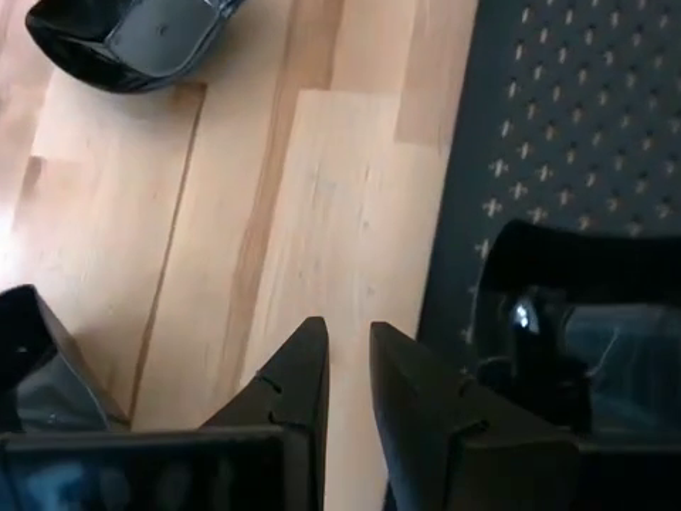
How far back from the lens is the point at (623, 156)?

17.1 cm, roughly.

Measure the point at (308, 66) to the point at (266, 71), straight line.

It's about 1.9 cm.

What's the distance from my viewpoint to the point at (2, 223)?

Estimated at 21.1 cm.

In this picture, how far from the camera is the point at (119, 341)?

Estimated at 19.2 cm.

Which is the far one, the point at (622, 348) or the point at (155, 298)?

Farther: the point at (155, 298)

